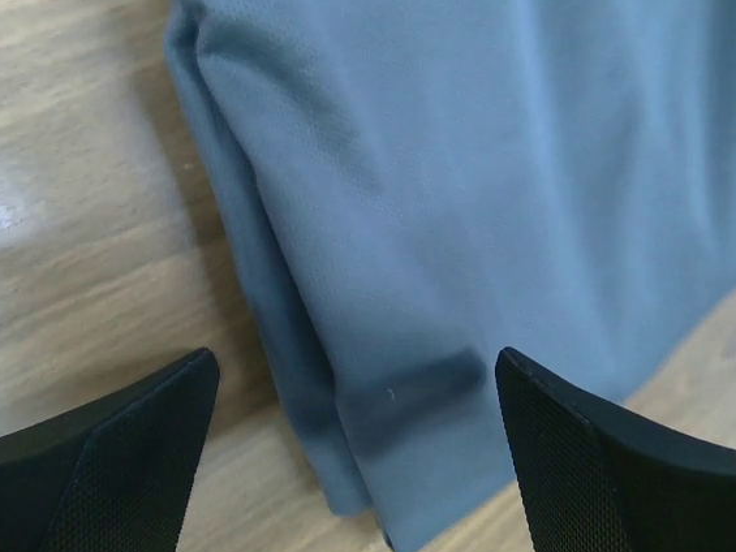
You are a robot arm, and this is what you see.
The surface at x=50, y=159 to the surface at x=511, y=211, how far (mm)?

Roughly 131 millimeters

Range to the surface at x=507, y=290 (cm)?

Roughly 16.7 centimeters

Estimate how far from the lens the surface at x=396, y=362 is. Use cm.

Roughly 14.5 centimeters

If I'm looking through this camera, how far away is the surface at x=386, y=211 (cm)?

Roughly 14.0 centimeters

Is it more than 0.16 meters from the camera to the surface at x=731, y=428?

Yes

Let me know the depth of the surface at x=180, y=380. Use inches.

Roughly 4.8 inches

